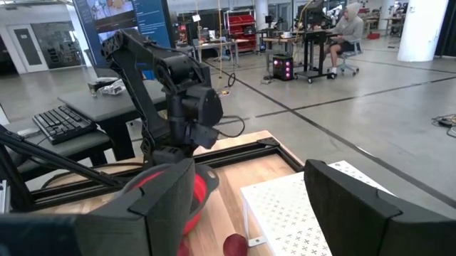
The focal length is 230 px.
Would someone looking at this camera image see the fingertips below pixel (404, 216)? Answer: No.
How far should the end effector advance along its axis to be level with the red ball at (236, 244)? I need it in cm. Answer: 22.1 centimeters from the fingertips.
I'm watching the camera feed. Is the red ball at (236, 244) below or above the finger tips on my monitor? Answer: In the photo, the red ball at (236, 244) is below the finger tips.
